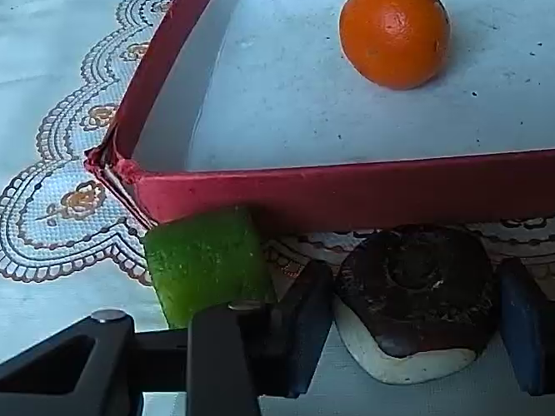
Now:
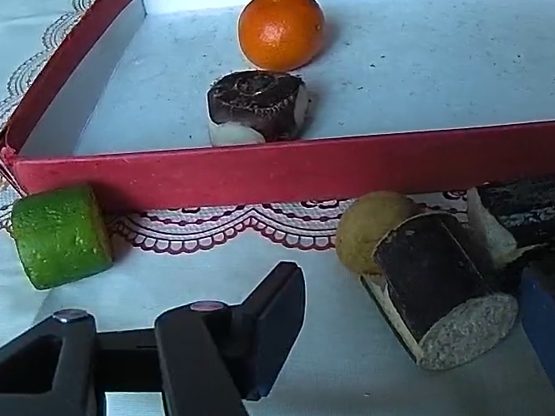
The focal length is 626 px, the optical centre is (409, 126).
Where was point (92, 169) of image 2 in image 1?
[241, 186]
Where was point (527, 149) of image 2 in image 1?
out of view
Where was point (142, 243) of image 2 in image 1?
hidden
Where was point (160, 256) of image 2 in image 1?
hidden
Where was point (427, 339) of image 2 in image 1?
out of view
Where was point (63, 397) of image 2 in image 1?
on the gripper
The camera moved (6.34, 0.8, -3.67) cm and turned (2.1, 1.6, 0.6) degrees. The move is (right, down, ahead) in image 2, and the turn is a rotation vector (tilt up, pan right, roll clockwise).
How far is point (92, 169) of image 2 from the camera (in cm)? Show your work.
Match in image 1: (241, 186)
Lens distortion: too large to triangulate
Depth ≈ 19.8 cm
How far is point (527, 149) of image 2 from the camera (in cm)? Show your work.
Match in image 1: out of view, so can't triangulate
Depth ≈ 21.8 cm
